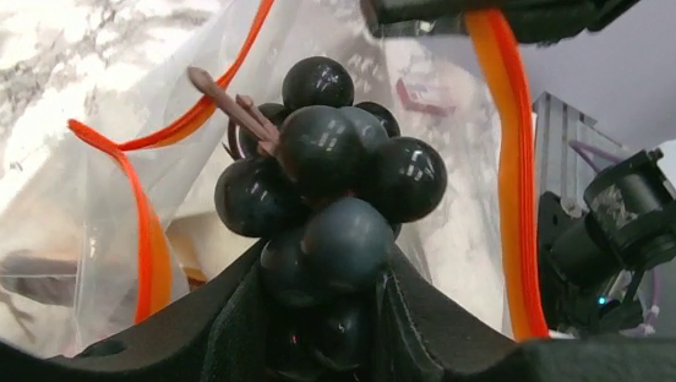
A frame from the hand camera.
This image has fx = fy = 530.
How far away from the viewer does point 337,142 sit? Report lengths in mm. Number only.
120
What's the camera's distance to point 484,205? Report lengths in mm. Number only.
563
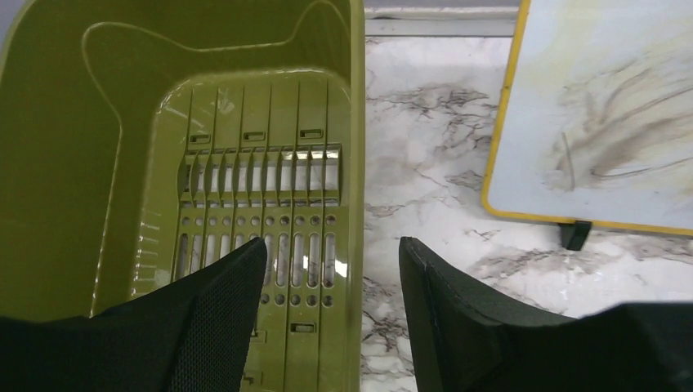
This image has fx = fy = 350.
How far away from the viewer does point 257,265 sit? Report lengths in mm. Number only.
134
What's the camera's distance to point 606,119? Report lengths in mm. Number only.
263
